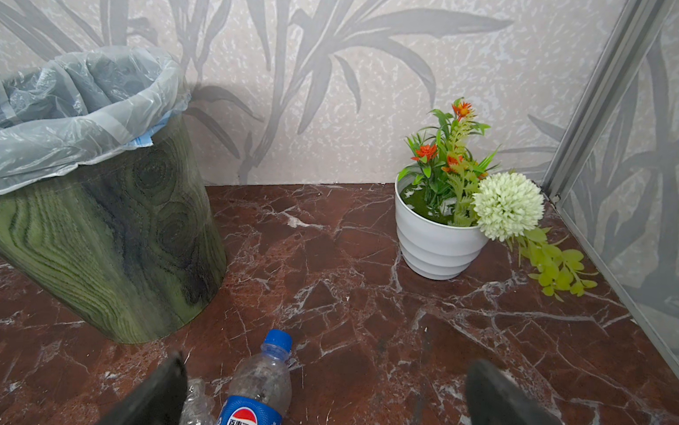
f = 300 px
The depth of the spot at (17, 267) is 25.8 cm.
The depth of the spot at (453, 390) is 32.8 cm.
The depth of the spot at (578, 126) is 50.6 cm.
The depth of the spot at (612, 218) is 48.3 cm.
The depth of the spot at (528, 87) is 49.0 cm.
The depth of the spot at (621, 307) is 39.1 cm.
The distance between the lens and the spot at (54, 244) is 24.2 cm.
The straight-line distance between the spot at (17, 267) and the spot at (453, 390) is 44.2 cm.
